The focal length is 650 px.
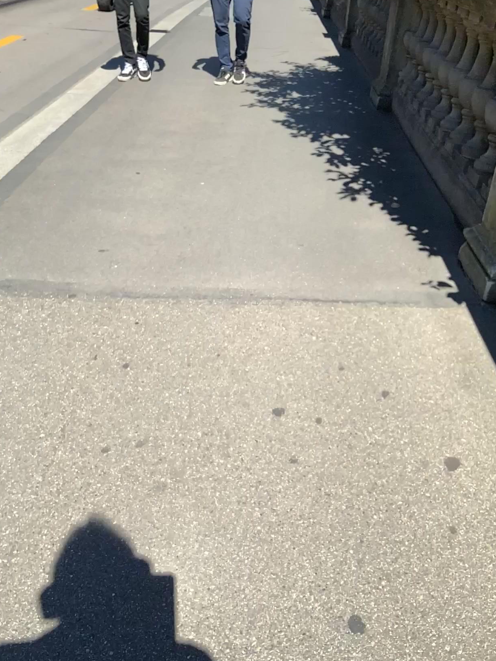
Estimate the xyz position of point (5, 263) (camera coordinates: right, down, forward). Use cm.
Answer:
(-102, -28, 274)

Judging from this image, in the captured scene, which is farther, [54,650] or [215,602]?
[215,602]

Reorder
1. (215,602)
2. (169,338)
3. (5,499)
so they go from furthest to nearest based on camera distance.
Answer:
(169,338) → (5,499) → (215,602)

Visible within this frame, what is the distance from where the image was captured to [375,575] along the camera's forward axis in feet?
4.82

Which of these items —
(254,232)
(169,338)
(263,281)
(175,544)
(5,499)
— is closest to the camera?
(175,544)

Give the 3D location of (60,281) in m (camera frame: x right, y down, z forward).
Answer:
(-0.75, -0.20, 2.59)

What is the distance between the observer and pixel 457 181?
3325 mm

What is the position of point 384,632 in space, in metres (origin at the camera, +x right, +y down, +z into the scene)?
(0.28, 0.63, 1.35)

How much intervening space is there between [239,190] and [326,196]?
1.60 ft

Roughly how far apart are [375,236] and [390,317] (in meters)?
0.76

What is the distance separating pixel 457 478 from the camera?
5.67 ft

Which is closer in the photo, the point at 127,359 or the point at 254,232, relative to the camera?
the point at 127,359

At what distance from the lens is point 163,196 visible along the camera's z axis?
11.4ft

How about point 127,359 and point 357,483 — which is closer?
point 357,483

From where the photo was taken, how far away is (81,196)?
3.46 metres

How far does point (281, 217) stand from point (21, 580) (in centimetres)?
223

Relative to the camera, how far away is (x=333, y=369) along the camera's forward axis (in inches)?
84.9

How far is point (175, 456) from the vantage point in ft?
5.84

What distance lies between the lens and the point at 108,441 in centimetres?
182

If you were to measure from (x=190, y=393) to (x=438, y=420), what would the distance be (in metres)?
0.76

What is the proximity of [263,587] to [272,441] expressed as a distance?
1.57 feet

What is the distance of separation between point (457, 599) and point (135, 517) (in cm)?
76

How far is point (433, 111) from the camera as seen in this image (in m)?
3.95
